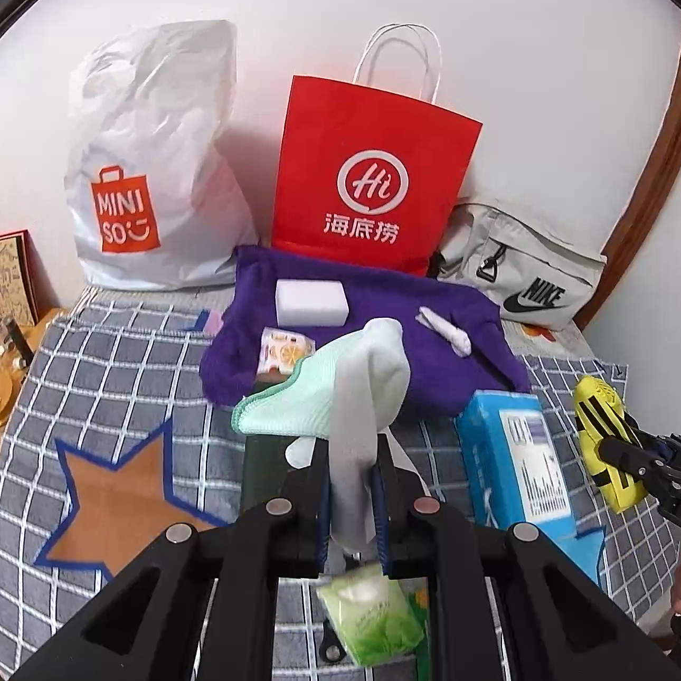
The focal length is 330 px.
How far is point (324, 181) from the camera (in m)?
0.341
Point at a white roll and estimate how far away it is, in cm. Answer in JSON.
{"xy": [448, 329], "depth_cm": 39.7}
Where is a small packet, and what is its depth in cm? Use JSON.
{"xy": [283, 354], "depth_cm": 32.8}
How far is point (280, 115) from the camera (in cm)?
35.1
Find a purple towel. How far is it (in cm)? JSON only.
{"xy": [381, 292], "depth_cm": 44.3}
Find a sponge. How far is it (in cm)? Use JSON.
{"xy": [312, 302], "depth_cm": 36.0}
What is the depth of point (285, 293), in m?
0.356
